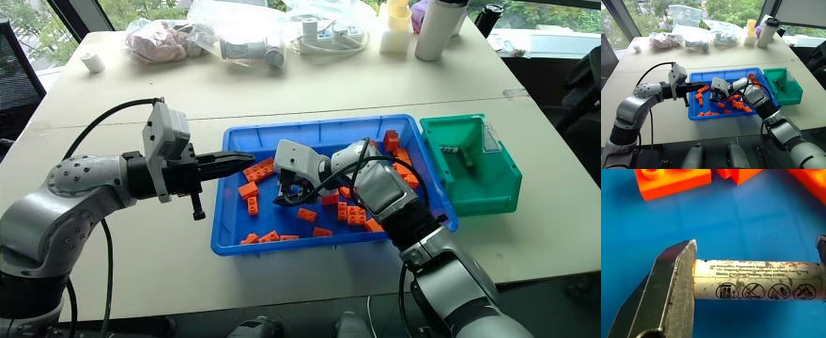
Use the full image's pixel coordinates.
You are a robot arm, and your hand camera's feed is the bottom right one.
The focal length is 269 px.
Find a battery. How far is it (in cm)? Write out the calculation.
Position in the image: (760, 282)
Edges: (760, 300), (761, 261)
Size in pixels = √((761 - 760)² + (300 - 261)²) = 39 px
True size ≈ 1.3 cm
Distance from the camera = focal length × true size / size in pixels = 269 × 1.3 / 39 = 9.0 cm
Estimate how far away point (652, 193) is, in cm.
10.9
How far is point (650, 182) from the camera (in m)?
0.106
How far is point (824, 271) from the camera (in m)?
0.095
